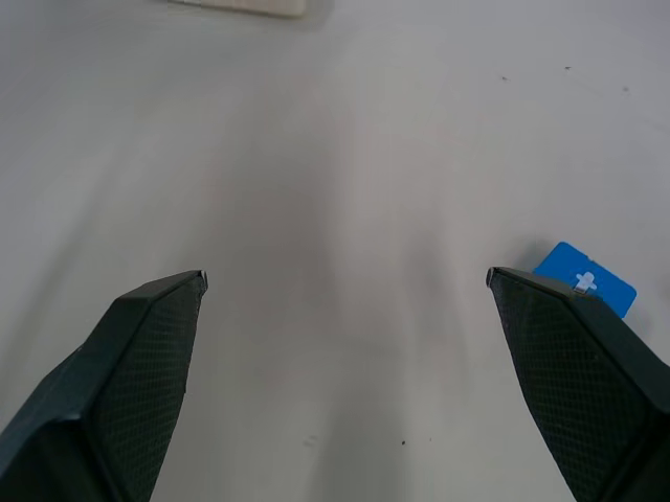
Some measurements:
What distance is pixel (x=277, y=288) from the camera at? around 0.142 meters
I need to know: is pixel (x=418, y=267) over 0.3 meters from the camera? no
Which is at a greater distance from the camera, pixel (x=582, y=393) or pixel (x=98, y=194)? pixel (x=98, y=194)
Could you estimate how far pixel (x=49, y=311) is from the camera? around 0.129 meters
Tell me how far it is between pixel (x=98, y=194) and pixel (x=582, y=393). around 0.164 meters
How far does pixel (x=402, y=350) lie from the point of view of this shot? around 0.135 meters
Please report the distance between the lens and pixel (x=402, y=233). around 0.160 meters
